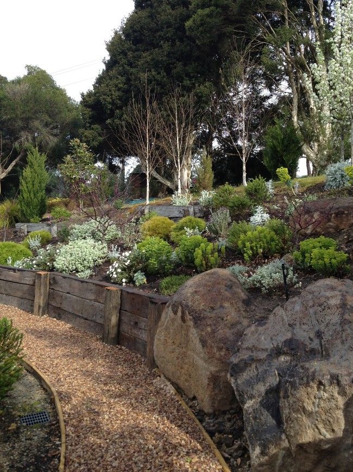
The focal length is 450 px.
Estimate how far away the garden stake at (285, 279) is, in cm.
423.0
